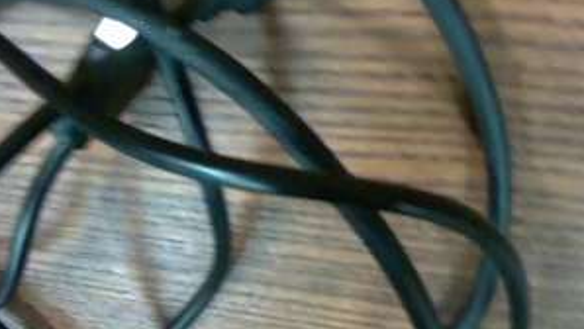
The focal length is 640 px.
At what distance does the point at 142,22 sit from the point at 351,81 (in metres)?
0.034

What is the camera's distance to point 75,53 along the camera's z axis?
0.369ft

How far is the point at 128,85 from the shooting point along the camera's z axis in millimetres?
110

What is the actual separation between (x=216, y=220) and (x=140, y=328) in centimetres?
3.8

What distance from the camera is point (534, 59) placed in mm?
93

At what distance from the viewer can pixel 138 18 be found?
98 mm

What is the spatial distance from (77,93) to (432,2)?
60 millimetres

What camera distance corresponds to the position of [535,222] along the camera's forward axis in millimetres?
106

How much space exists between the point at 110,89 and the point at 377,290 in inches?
2.39

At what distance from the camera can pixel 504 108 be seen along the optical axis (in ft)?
0.321

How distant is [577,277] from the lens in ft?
0.357

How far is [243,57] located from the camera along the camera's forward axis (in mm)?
105

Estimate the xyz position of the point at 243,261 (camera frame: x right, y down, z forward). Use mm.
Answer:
(-9, 19, 125)

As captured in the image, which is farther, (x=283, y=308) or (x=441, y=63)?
(x=283, y=308)

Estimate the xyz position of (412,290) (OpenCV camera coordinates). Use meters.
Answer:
(0.021, 0.021, 0.107)

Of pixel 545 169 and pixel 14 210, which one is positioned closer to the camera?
pixel 545 169

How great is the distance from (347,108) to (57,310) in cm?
8.4

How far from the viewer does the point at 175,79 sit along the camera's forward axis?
107 millimetres

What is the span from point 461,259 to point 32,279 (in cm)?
9.2

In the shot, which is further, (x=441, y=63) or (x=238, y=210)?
(x=238, y=210)

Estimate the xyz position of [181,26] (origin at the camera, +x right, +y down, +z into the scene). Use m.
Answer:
(-0.017, -0.021, 0.098)
